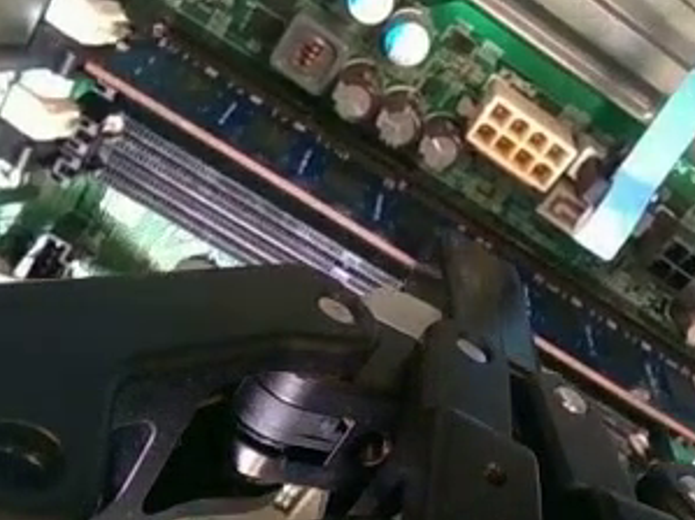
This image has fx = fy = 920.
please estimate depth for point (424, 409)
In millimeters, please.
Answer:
around 103 millimeters
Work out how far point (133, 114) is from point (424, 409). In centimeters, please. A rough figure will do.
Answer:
around 10 centimeters
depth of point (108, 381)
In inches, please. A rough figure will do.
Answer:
around 3 inches
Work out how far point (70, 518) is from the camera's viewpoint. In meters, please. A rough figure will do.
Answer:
around 0.07 meters
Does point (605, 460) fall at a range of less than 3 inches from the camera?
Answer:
no
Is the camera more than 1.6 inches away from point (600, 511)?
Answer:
yes
